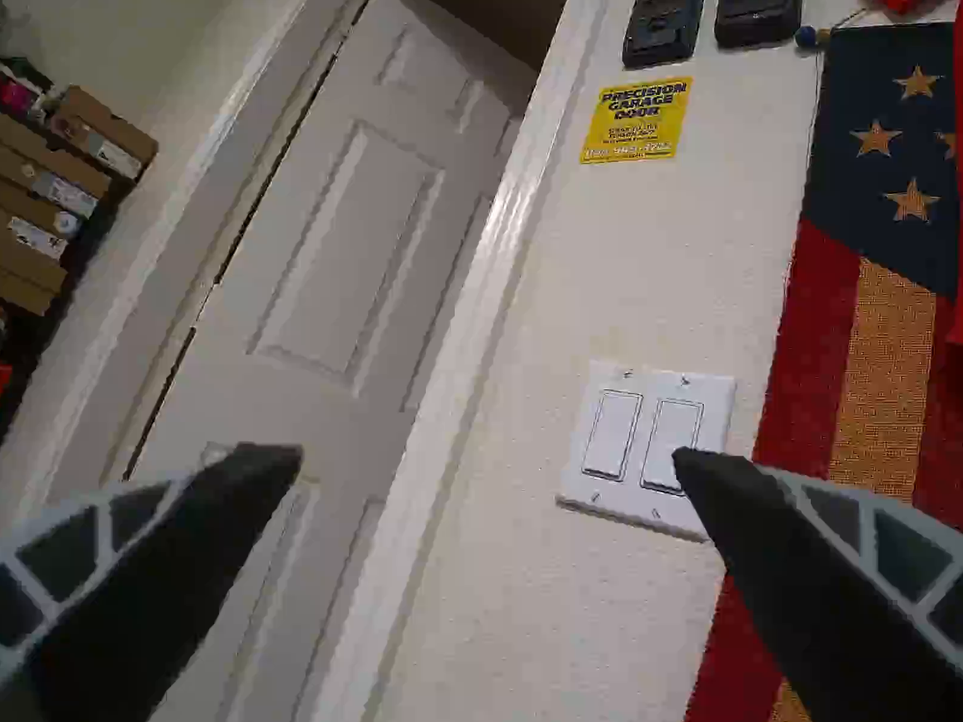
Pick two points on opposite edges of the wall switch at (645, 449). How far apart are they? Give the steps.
Physical size ≈ 11.1 cm
Opposite edges: (630, 521), (662, 371)
Size in pixels = sqrt((662 - 630)^2 + (521 - 371)^2) = 153 px
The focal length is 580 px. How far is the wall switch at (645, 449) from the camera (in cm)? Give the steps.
Distance = focal length * physical size / size in pixels = 580 * 11.1 / 153 = 42.1 cm
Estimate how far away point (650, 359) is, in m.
0.451
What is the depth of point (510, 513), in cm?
45.1
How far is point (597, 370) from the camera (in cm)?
46.5
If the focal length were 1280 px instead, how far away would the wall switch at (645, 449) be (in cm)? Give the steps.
Distance = focal length * physical size / size in pixels = 1280 * 11.1 / 153 = 92.9 cm
